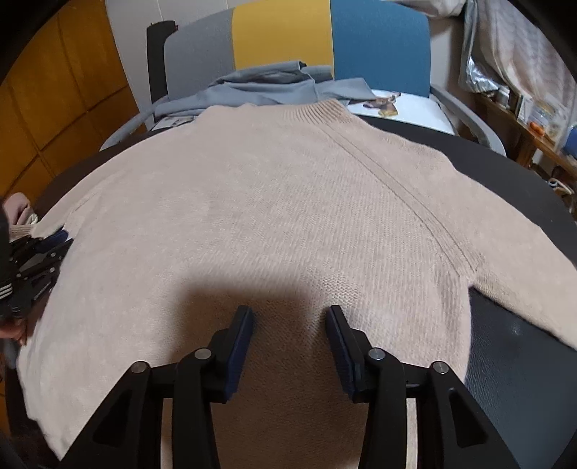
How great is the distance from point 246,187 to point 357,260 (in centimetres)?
11.6

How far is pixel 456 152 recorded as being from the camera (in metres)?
0.225

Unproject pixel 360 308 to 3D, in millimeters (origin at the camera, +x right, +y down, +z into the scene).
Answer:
(41, 31, 118)

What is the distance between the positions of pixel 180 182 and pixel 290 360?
0.657 feet

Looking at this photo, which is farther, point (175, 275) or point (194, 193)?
point (194, 193)

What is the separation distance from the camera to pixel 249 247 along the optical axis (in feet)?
0.494

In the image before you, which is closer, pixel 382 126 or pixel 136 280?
pixel 136 280

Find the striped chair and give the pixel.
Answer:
[289, 36]

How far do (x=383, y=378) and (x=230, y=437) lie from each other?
0.088m

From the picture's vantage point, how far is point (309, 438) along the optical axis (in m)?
0.084

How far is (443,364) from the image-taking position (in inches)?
2.45

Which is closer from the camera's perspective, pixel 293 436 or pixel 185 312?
pixel 293 436

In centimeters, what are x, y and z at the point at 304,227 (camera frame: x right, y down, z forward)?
(1.2, -1.8, 15.7)

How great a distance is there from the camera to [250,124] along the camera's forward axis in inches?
10.37

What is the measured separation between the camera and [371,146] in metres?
0.213

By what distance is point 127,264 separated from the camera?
15.0 cm

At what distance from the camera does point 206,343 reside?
11.5cm

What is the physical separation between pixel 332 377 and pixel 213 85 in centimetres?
96.1

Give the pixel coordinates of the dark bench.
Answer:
[523, 361]
